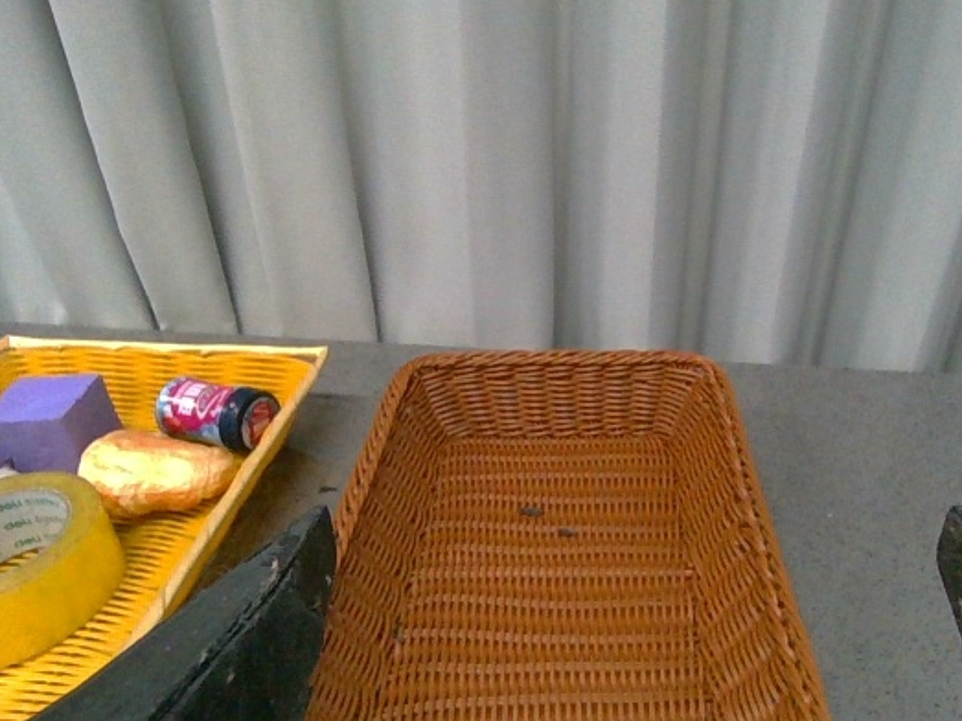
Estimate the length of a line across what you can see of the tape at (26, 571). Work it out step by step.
True span: about 10.7 cm
Edges: (48, 473), (48, 648)
Span in pixels = 648 - 473 = 175 px
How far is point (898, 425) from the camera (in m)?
0.603
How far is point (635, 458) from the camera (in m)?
0.540
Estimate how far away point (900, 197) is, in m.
0.617
